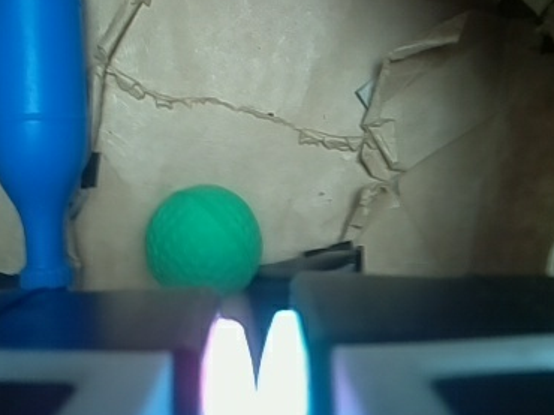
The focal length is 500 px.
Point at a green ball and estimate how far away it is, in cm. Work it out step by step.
Pixel: (205, 241)
Endpoints: (147, 239), (261, 239)
Apparent size = 261 - 147 = 114 px
Real size ~ 3.9 cm
Depth = focal length * real size / apparent size = 500 * 3.9 / 114 = 17.1 cm
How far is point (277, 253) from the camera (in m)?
0.20
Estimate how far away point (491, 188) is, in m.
0.20
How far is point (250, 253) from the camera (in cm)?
16.9
